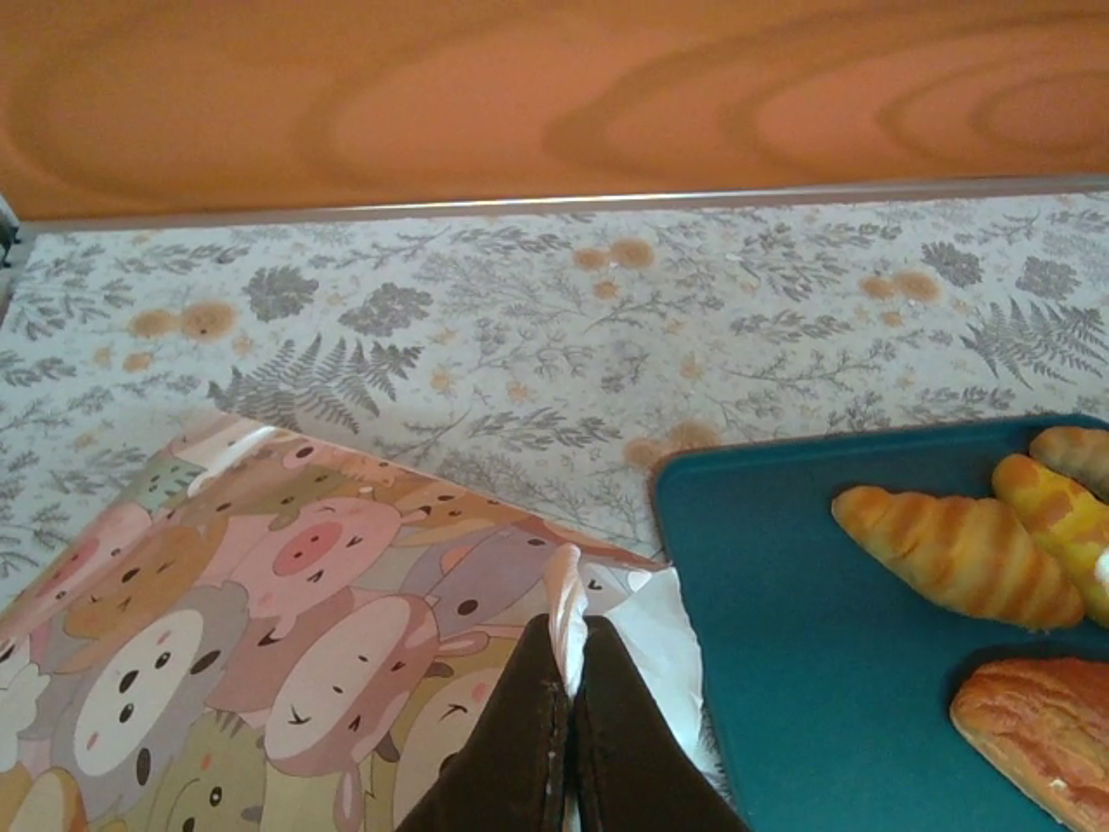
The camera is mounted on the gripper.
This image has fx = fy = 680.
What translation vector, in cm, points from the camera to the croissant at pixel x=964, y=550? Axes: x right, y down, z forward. 24.4, 8.1, 40.1
